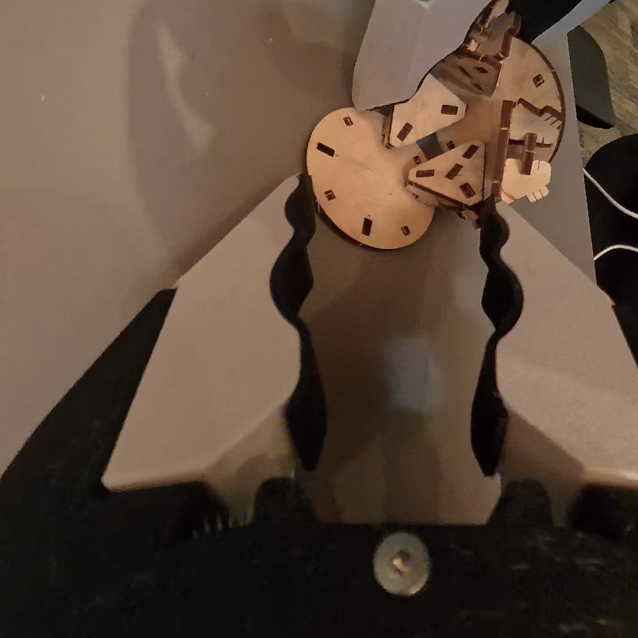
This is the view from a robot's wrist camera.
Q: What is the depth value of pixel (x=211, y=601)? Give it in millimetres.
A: 56
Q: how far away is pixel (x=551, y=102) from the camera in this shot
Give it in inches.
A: 5.0
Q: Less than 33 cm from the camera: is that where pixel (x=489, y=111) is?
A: Yes
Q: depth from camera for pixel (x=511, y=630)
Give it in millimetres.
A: 48
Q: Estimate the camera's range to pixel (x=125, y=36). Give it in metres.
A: 0.136
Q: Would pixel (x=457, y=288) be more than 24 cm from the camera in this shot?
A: No
